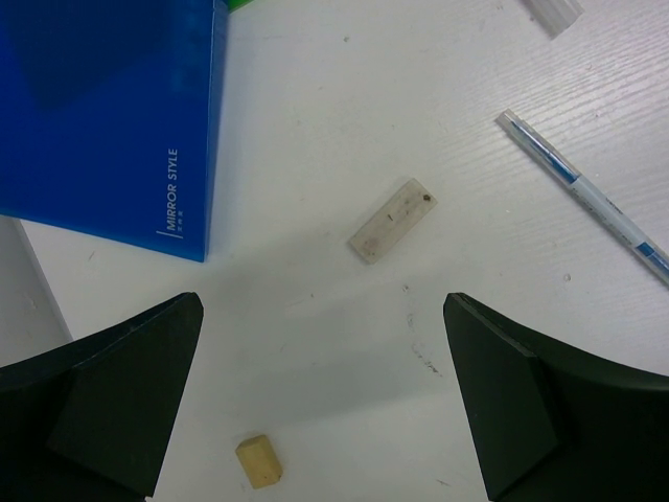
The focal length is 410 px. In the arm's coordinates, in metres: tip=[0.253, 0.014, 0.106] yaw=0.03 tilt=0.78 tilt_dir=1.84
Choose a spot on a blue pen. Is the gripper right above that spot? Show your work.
Blue pen: at (585, 194)
Spot straight below the gripper: (366, 261)
Offset right in the image ≈ 0.119 m
Offset up in the image ≈ 0.039 m
Image right, in the arm's axes = (cos(yaw), sin(yaw)) = (cos(0.03), sin(0.03)) = (1.000, 0.030)
Image up, in the arm's axes = (-sin(yaw), cos(yaw)) = (-0.030, 1.000)
Move = offset right · image right + offset up · image up = 0.119 · (1.000, 0.030) + 0.039 · (-0.030, 1.000) = (0.118, 0.043) m
Target = tip + move = (0.253, 0.014) + (0.118, 0.043) = (0.371, 0.057) m
Distance to move = √(0.118² + 0.043²) = 0.126 m
Lined up (within 0.02 m)? 0.126 ≥ 0.02, so no
